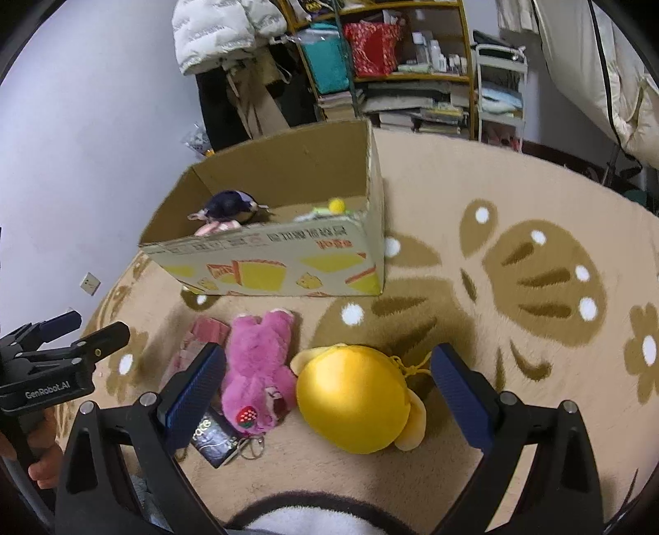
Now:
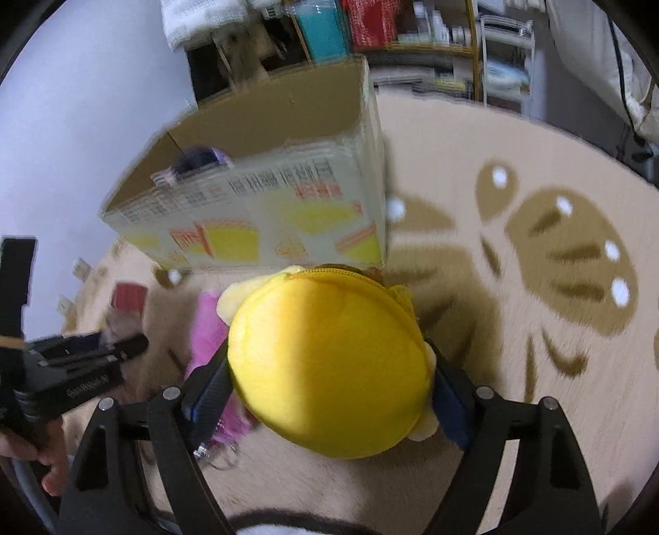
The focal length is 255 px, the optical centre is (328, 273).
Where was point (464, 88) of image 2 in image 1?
[461, 115]
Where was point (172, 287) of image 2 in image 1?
[200, 309]
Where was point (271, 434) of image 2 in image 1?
[293, 429]
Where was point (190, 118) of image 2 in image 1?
[212, 156]
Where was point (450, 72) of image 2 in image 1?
[447, 99]
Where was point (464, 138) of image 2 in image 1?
[454, 179]
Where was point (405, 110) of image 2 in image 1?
[403, 151]
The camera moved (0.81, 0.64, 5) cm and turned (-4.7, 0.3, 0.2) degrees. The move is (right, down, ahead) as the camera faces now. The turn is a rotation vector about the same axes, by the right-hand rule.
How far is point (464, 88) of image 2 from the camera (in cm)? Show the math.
In image 1: (461, 115)
Lens distortion: too large to triangulate
Depth ≈ 69.4 cm
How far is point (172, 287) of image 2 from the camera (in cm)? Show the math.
In image 1: (200, 309)
Lens distortion: too large to triangulate
Depth ≈ 23.6 cm
